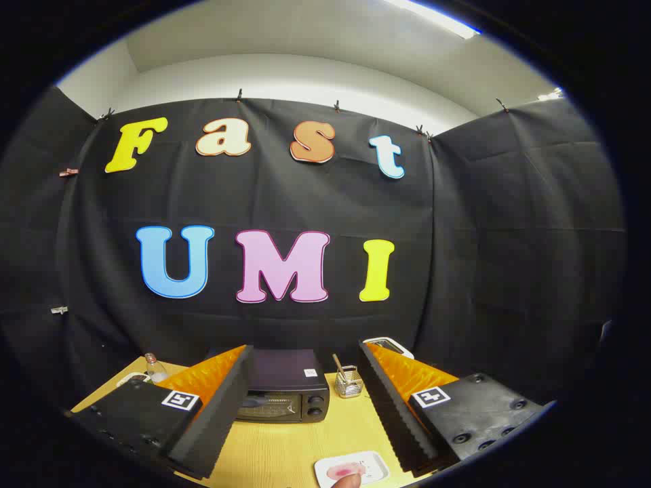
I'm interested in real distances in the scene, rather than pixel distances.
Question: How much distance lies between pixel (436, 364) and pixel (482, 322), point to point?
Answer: 34.3 centimeters

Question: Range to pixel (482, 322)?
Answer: 69.8 centimeters

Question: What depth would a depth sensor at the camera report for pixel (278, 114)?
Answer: 71.9 centimeters

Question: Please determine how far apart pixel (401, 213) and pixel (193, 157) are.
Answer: 85.1 centimeters

